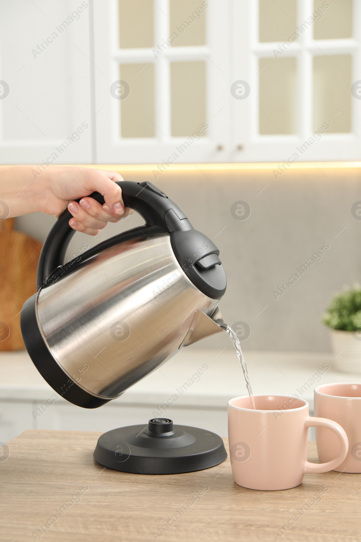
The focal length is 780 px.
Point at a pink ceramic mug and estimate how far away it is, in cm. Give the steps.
Position in the image: (275, 442)
Endpoints: (229, 433), (346, 454)
Span in pixels = sqrt((346 - 229)**2 + (454 - 433)**2) = 119 px
True span ~ 12.8 cm
Depth = focal length * true span / span in pixels = 780 * 12.8 / 119 = 83.9 cm
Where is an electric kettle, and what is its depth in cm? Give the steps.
Position in the image: (121, 300)
Endpoints: (43, 376), (196, 230)
Span in pixels = sqrt((196 - 43)**2 + (376 - 230)**2) = 211 px
True span ~ 23.5 cm
Depth = focal length * true span / span in pixels = 780 * 23.5 / 211 = 86.9 cm
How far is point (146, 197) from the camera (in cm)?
88.1
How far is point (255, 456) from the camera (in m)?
0.840
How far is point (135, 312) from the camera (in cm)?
86.3
